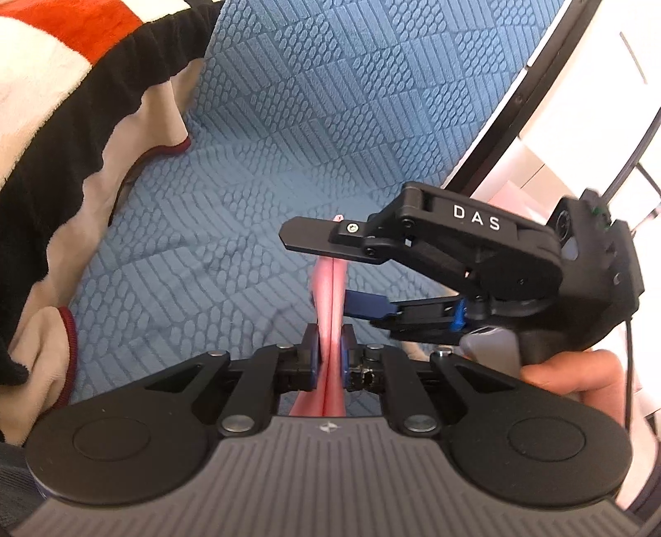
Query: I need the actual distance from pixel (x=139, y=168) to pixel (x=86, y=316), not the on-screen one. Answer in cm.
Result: 17.1 cm
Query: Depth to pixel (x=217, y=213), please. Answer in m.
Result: 0.277 m
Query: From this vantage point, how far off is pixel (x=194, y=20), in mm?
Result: 256 mm
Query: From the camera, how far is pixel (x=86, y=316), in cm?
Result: 16.4 cm
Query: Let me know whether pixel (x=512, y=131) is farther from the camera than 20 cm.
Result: Yep
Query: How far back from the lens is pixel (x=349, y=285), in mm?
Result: 301 mm
